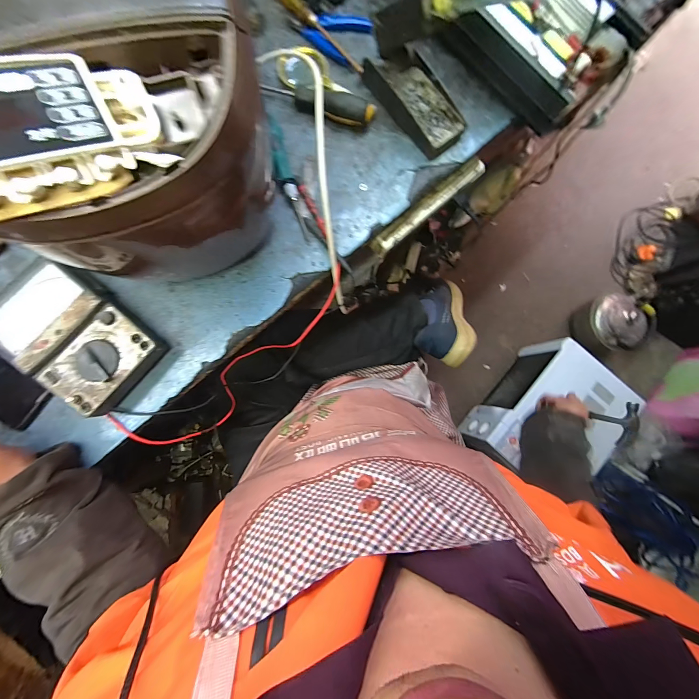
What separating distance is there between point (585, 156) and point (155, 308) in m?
1.96

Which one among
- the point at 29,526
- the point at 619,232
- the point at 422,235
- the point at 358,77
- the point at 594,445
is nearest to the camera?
the point at 29,526

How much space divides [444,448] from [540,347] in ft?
3.38

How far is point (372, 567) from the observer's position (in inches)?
7.10

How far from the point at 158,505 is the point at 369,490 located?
105.6cm

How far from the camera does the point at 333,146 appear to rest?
1.433ft

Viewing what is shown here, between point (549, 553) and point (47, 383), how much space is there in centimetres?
49.7

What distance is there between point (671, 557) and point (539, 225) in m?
1.27

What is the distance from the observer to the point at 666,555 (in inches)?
36.56

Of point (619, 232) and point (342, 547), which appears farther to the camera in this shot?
point (619, 232)

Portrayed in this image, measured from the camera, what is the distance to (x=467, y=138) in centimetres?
45.5

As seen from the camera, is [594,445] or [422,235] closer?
[594,445]

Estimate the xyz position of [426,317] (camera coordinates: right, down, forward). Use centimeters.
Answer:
(15.9, -6.5, 62.0)

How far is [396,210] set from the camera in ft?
1.43

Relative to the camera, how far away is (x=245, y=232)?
0.36 m

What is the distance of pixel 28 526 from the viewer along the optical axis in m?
0.30

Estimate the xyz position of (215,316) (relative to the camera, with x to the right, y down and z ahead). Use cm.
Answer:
(-17.7, -4.3, 39.8)

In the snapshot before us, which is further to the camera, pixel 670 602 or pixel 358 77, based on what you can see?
pixel 358 77

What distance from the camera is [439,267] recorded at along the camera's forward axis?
1.24 m

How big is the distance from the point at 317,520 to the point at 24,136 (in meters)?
0.29

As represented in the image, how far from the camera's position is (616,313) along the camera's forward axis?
1184 millimetres

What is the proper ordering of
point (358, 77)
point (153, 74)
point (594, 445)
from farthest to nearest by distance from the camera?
point (594, 445), point (358, 77), point (153, 74)

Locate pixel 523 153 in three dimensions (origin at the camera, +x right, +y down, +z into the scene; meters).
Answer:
(0.622, -0.701, 1.078)
